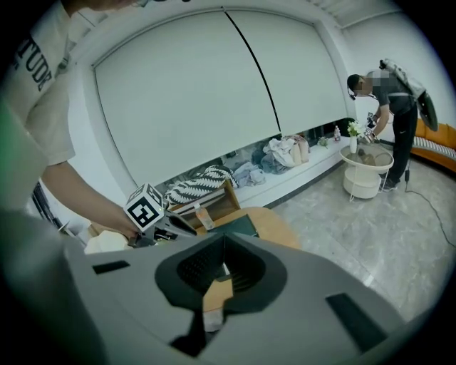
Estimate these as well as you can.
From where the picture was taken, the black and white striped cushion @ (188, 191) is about 615 millimetres away.
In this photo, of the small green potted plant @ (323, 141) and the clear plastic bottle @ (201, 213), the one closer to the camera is the clear plastic bottle.
